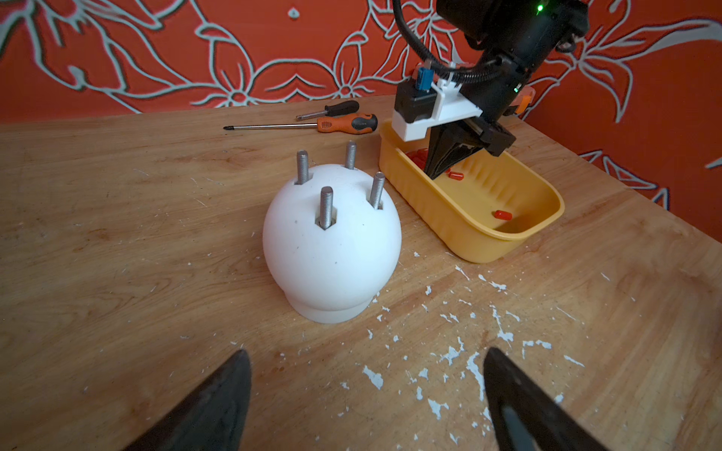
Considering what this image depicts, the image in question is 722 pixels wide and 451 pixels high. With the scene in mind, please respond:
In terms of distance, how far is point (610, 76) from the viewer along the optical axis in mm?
557

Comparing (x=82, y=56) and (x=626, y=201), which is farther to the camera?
(x=626, y=201)

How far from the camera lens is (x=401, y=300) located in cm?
26.2

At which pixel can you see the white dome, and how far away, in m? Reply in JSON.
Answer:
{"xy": [332, 250], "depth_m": 0.169}

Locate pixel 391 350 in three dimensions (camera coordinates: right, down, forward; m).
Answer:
(0.024, 0.111, 0.228)

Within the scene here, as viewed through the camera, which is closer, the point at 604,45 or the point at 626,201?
the point at 626,201

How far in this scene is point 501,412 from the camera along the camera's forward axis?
0.271 feet

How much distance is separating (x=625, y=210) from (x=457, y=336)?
43.8cm

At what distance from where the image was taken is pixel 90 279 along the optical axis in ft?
0.744

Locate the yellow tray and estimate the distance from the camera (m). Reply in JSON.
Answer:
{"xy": [508, 241], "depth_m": 0.266}

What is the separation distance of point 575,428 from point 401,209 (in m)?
0.298

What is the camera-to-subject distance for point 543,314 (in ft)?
0.911

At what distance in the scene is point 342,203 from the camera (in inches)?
7.02

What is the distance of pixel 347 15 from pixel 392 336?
54.9 cm

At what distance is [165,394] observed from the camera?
0.183m

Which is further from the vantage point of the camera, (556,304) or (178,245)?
(556,304)

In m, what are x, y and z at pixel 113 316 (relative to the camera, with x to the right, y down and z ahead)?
(-0.211, 0.077, 0.211)

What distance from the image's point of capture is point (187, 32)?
15.62 inches

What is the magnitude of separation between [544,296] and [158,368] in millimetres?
381
